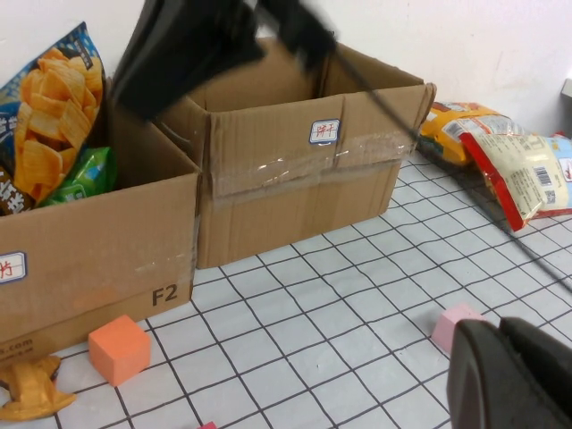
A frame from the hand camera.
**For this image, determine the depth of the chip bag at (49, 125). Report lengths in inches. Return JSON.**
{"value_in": 17.4}

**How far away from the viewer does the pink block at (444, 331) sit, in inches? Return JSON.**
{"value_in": 20.5}

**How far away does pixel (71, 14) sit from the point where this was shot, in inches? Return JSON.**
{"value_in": 21.1}

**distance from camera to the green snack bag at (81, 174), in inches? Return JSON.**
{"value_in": 19.5}

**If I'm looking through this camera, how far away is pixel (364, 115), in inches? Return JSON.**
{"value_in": 22.3}

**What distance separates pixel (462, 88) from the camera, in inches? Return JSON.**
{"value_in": 37.5}

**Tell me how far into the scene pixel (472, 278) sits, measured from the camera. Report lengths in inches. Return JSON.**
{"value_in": 24.8}

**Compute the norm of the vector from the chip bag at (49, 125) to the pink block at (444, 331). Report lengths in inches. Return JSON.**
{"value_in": 15.7}

